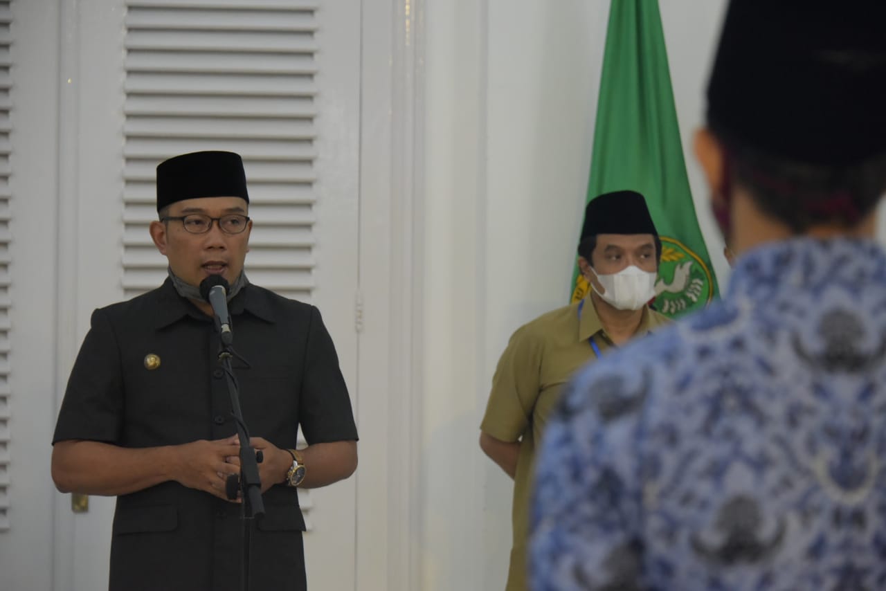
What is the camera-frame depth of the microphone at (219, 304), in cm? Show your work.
Edges: (204, 278), (232, 343)
Physical span across the view ≈ 11.7 cm
Span in pixels = √((232 − 204)² + (343 − 278)²) = 71 px
Focal length ≈ 2540 px
Depth = focal length × physical span / span in pixels = 2540 × 11.7 / 71 = 418.6 cm
